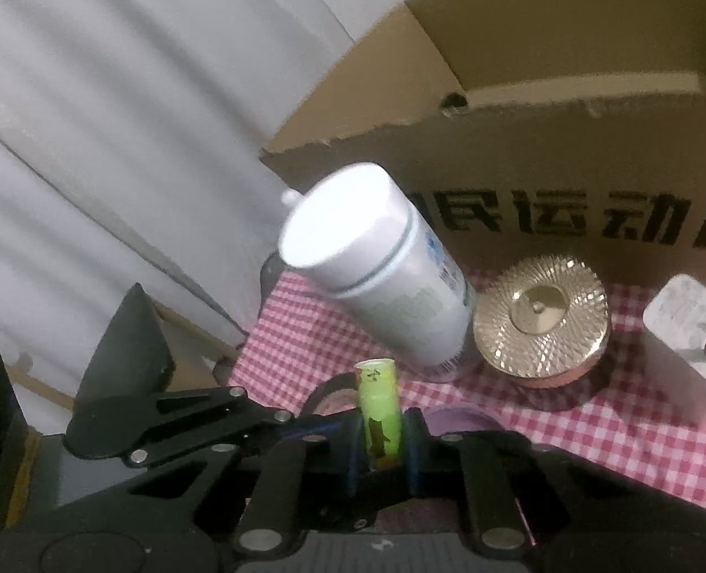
- How far from the camera would you say pixel 212,160 is?
- Approx. 108.4 cm
- Is the separation between pixel 497,177 and the camera under 9.5 cm?
- No
- What's the distance from my viewpoint to pixel 351,159?
- Approx. 18.2 cm
